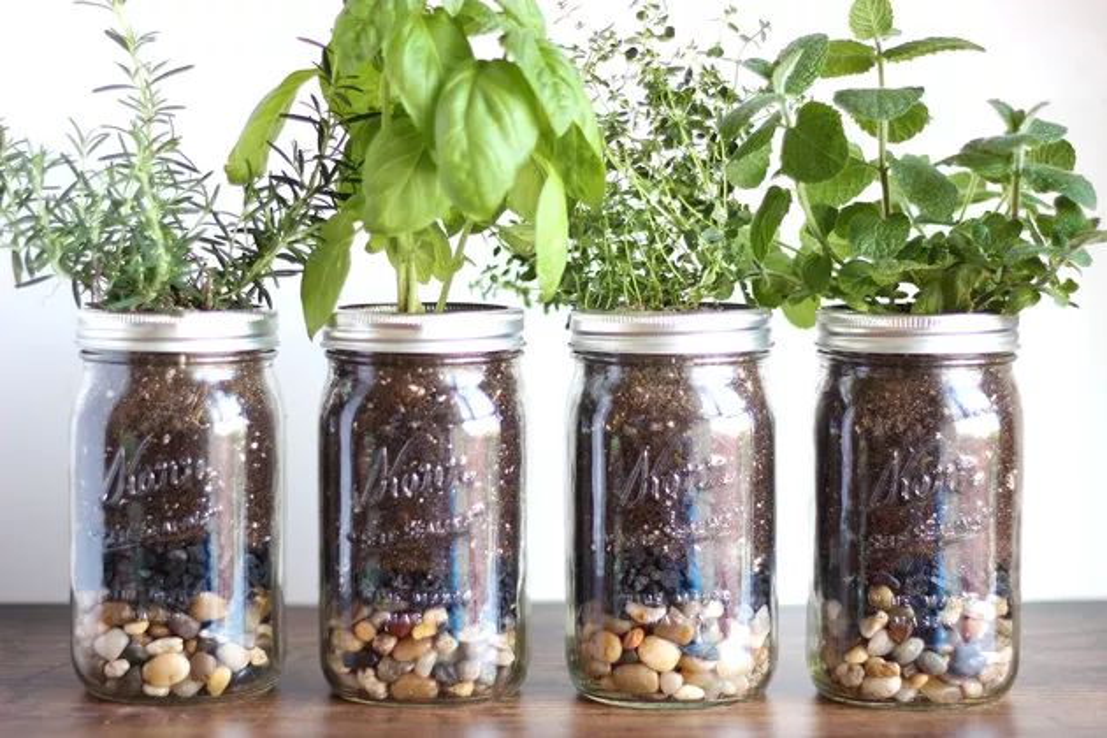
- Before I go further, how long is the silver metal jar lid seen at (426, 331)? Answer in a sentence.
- I'd put the silver metal jar lid seen at (426, 331) at 90 mm.
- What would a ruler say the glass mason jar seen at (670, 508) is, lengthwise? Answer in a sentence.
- It's about 177 mm long.
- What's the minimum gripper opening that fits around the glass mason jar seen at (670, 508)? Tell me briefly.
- Around 91 mm, I'd say.
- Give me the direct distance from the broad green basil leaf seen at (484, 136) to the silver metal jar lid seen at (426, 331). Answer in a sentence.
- The distance is about 118 mm.
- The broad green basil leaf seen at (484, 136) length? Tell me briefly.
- Roughly 66 mm.
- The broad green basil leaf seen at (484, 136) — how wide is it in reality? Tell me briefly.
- The broad green basil leaf seen at (484, 136): about 42 mm.
